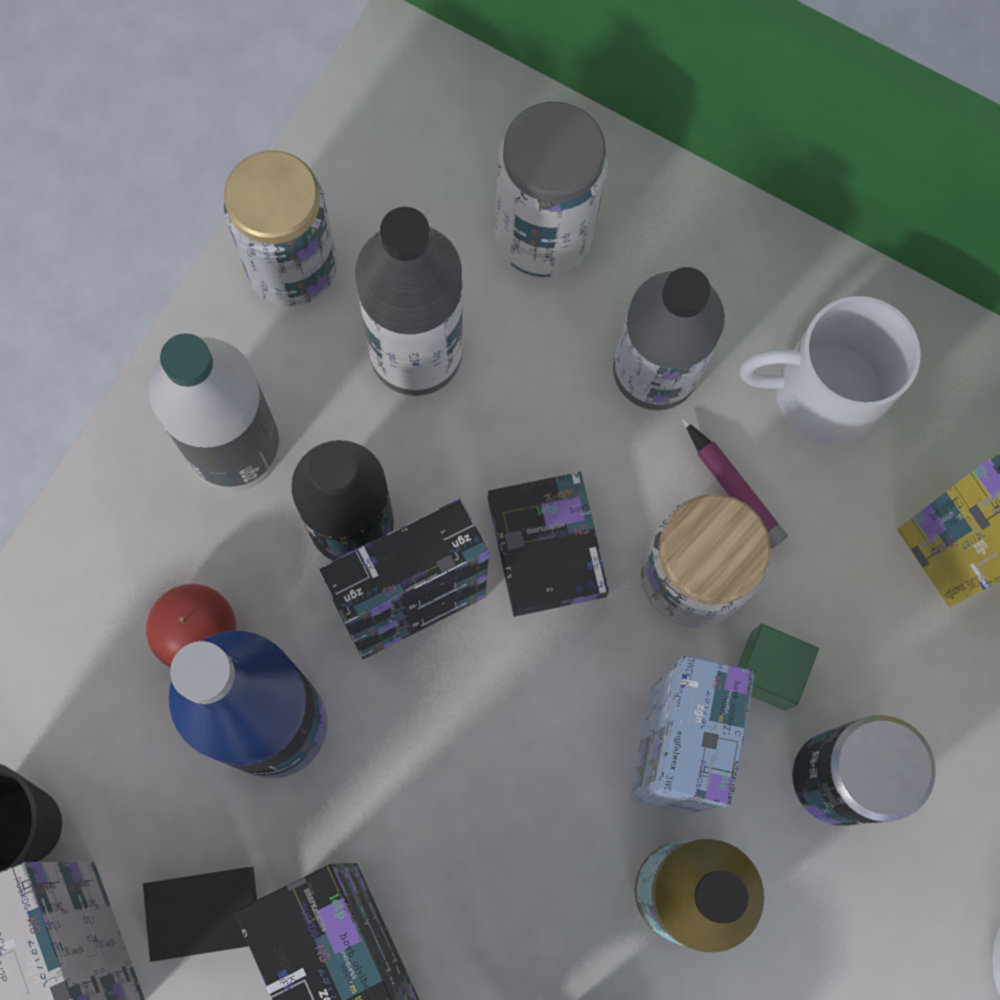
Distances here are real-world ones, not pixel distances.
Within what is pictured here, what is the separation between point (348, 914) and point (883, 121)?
61.2 cm

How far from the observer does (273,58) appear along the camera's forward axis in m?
2.15

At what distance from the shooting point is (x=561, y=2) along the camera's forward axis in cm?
106.5

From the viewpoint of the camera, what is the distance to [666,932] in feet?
3.04

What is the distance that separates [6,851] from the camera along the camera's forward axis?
1018mm

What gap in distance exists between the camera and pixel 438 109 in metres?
1.16

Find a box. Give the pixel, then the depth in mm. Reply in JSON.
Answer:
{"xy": [409, 578], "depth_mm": 905}

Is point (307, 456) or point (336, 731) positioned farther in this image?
point (336, 731)

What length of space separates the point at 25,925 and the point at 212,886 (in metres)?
0.17

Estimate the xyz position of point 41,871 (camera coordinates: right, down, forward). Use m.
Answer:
(-0.273, 0.221, 0.883)

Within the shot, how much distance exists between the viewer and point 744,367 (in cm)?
105.3

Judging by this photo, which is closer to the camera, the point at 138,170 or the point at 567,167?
the point at 567,167

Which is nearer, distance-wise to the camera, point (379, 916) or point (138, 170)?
point (379, 916)

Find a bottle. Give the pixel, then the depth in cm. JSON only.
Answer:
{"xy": [215, 412], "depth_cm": 93.6}

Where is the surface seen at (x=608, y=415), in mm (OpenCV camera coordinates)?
(81, -63, 1106)

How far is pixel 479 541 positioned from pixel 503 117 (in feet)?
1.34

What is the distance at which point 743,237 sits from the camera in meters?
1.14

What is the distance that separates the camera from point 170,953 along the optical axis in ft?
3.23

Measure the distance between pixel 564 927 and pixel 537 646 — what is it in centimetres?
19.4
